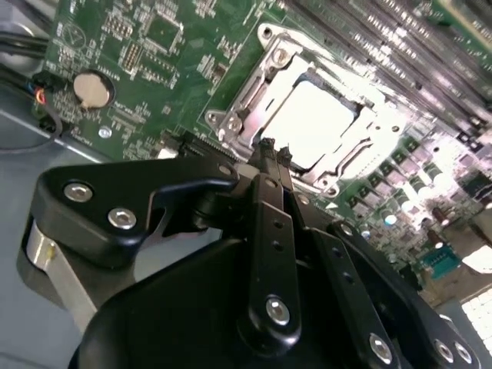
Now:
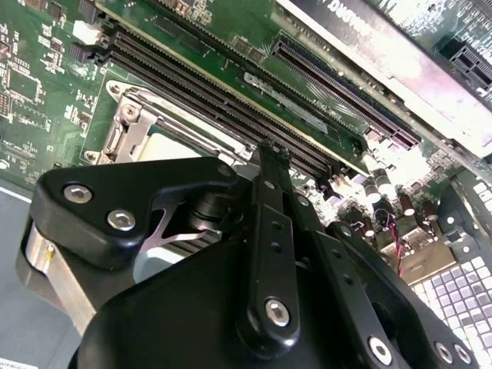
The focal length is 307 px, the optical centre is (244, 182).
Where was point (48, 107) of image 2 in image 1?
[181, 58]
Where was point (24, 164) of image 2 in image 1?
[129, 132]
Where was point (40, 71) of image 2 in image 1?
[188, 14]
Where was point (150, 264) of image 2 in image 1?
hidden
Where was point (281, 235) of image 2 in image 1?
on the gripper
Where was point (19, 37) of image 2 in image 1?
out of view
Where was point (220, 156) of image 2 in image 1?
[364, 110]
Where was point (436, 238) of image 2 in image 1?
out of view
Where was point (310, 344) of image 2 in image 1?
on the gripper
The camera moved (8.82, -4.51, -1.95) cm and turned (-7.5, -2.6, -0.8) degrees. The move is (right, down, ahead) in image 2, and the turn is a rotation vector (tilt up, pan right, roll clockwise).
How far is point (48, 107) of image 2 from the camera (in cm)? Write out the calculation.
Match in image 1: (181, 58)
Lens distortion: small
Corrected for the turn = (181, 58) rotated by (7.5, 2.6, 0.8) degrees = (194, 9)
Disparity in x = 194 - 48 = 146 px
Pixels from centre = 194 - 244 = -50 px
Depth = (focal length * move right - pixels from centre * move ahead) / disparity = (307 * 8.82 - (-50) * (-1.95)) / 146 = (2707.74 - 97.5) / 146 = 2610.24 / 146 = 17.9 cm
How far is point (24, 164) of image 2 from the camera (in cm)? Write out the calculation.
Match in image 1: (129, 132)
Lens distortion: small
Corrected for the turn = (129, 132) rotated by (7.5, 2.6, 0.8) degrees = (142, 89)
Disparity in x = 142 - 24 = 118 px
Pixels from centre = 142 - 244 = -102 px
Depth = (focal length * move right - pixels from centre * move ahead) / disparity = (307 * 8.82 - (-102) * (-1.95)) / 118 = (2707.74 - 198.9) / 118 = 2508.84 / 118 = 21.3 cm
